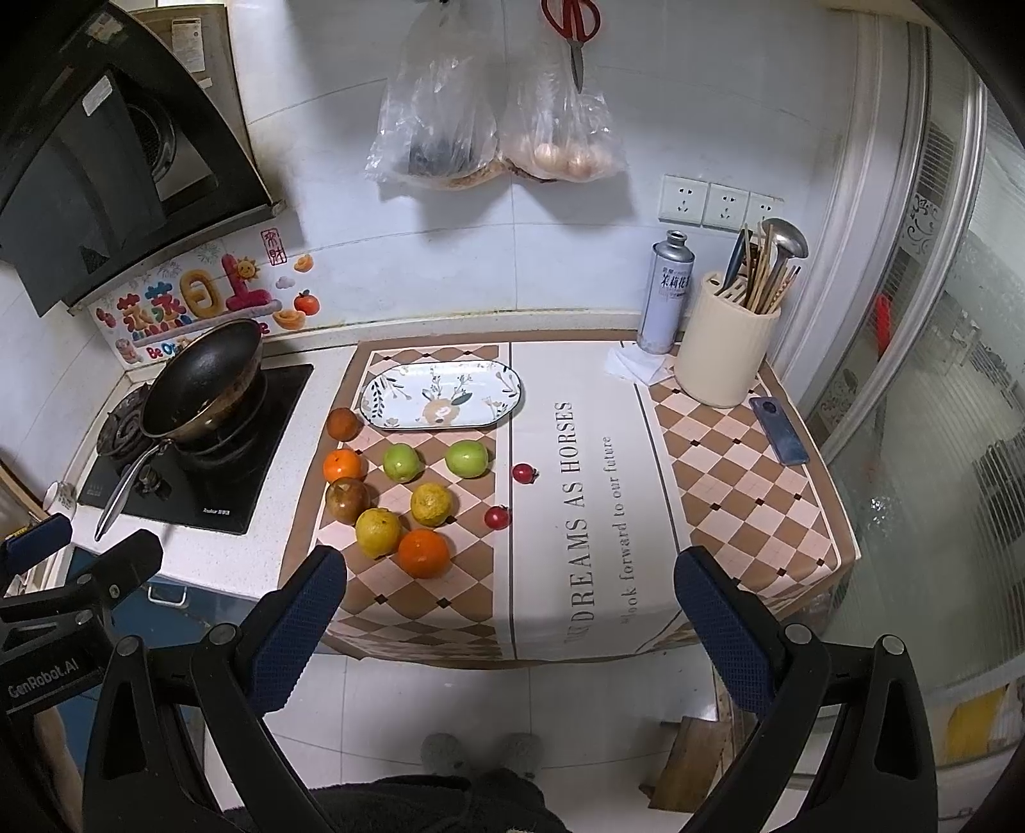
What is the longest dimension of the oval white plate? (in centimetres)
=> 28.3 cm
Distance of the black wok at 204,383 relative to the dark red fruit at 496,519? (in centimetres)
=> 69.2 cm
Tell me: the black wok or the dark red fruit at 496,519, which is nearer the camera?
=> the dark red fruit
